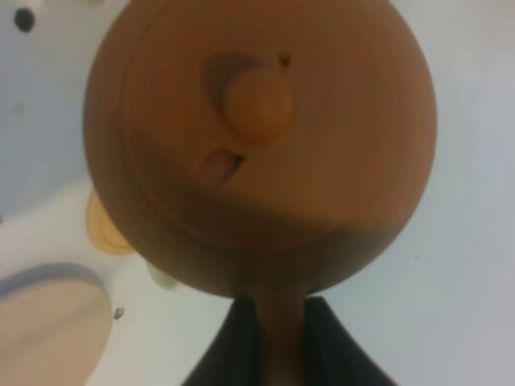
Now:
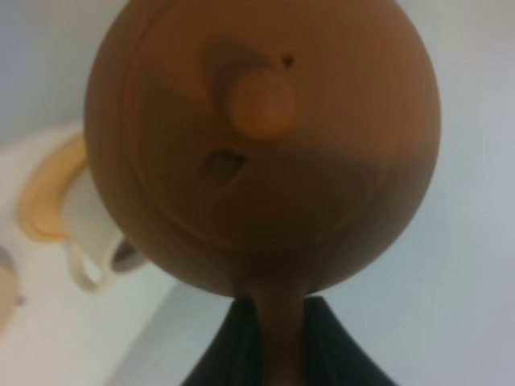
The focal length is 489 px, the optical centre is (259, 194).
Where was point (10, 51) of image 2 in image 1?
[28, 89]
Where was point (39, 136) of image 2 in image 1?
[83, 159]
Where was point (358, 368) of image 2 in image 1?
on the gripper
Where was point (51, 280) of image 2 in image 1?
[144, 289]
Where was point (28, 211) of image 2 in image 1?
[98, 230]
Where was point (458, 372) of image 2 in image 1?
out of view
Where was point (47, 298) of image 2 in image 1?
[146, 307]
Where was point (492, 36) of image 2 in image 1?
out of view
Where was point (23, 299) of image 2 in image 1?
[124, 311]
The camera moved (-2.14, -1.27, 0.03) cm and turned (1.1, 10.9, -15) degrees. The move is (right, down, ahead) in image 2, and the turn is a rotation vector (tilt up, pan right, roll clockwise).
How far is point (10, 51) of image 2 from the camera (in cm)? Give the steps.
Same point in image 1: (28, 89)
Lens distortion: small
Without the rotation = (28, 89) rotated by (-1.1, -10.9, 15) degrees = (-56, 12)
Parallax in x = -56 - 10 = -66 px
Pixels from centre = -56 - 259 = -315 px
Depth = (focal length · move right - pixels from centre · move ahead) / parallax = (489 · (-2.14) - (-315) · 0.03) / (-66) = (-1046.46 - (-9.45)) / (-66) = -1037.01 / (-66) = 15.7 cm
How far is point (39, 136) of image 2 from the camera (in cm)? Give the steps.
Same point in image 1: (83, 159)
Lens distortion: small
Without the rotation = (83, 159) rotated by (-1.1, -10.9, 15) degrees = (-14, 104)
Parallax in x = -14 - 39 = -53 px
Pixels from centre = -14 - 259 = -273 px
Depth = (focal length · move right - pixels from centre · move ahead) / parallax = (489 · (-2.14) - (-273) · 0.03) / (-53) = (-1046.46 - (-8.19)) / (-53) = -1038.27 / (-53) = 19.6 cm
